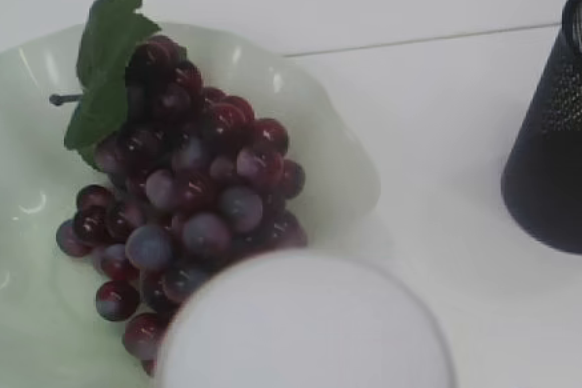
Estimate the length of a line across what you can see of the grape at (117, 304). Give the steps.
True span ≈ 1.7 cm
Opposite edges: (117, 282), (117, 320)
Span in the image = 320 − 282 = 38 px
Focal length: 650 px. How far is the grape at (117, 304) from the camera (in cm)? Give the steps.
Depth = focal length × true span / span in the image = 650 × 1.7 / 38 = 29.1 cm
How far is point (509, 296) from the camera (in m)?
0.327
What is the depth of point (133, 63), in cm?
29.7
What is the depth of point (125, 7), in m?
0.288
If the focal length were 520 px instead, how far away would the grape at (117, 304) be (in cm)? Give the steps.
Depth = focal length × true span / span in the image = 520 × 1.7 / 38 = 23.3 cm
